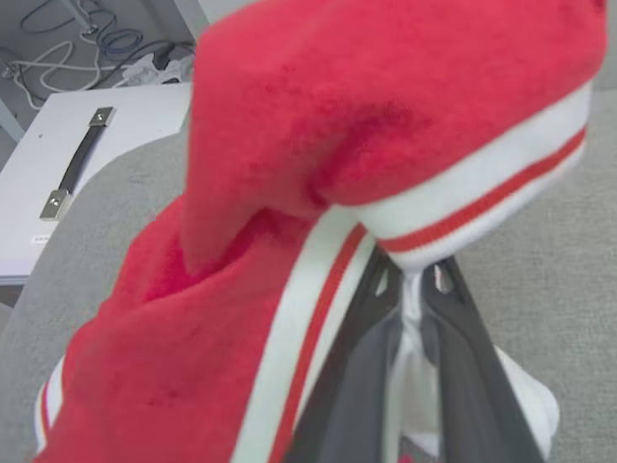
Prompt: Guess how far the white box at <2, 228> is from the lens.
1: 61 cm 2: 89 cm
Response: 1: 61 cm

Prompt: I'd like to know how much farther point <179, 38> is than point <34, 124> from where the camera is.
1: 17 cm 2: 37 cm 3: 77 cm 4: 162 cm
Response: 2: 37 cm

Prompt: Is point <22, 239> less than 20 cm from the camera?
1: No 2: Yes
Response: 1: No

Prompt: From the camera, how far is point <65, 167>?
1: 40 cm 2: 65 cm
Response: 2: 65 cm

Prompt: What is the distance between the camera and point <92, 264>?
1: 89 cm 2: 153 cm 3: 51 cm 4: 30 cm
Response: 4: 30 cm

